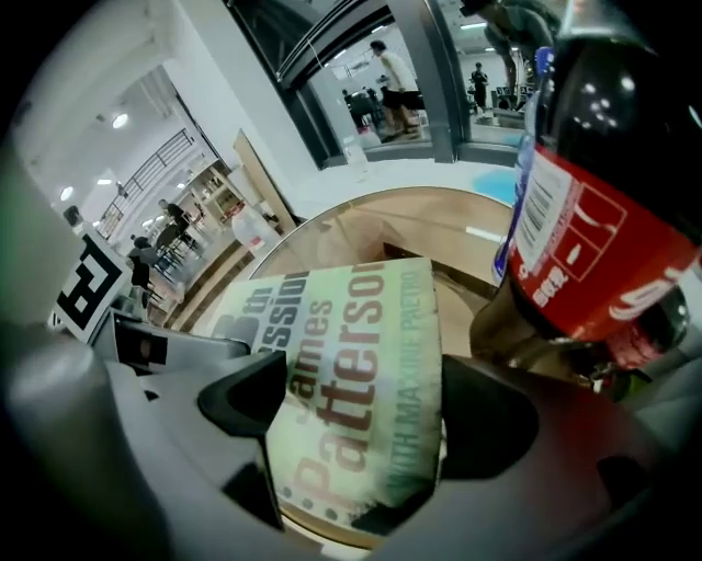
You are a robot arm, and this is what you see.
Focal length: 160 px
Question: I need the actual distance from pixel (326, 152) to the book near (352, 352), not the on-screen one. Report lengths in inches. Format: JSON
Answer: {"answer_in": 53.2}

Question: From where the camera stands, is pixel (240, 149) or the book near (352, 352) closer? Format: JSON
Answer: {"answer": "book near (352, 352)"}

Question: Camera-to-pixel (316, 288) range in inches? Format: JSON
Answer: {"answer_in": 4.4}

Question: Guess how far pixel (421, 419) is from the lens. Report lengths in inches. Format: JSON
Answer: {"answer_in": 2.3}

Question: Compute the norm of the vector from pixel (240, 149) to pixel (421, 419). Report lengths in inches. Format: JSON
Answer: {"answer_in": 77.1}

